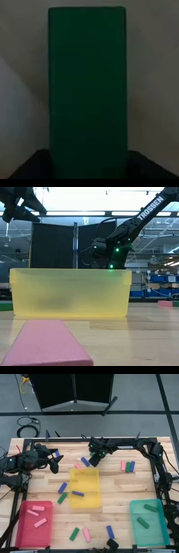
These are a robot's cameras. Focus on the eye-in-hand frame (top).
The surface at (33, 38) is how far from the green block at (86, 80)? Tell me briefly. Approximately 2.8 cm.
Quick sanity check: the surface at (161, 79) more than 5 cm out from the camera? yes
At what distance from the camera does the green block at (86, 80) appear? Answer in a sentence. It's 9.1 cm away.
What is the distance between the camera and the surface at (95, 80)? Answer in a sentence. The camera is 9.2 cm from the surface at (95, 80).
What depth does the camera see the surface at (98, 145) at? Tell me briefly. Depth: 9.1 cm.
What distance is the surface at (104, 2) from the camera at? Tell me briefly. About 11.0 cm.
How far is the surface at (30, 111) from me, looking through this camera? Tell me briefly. About 10.5 cm.
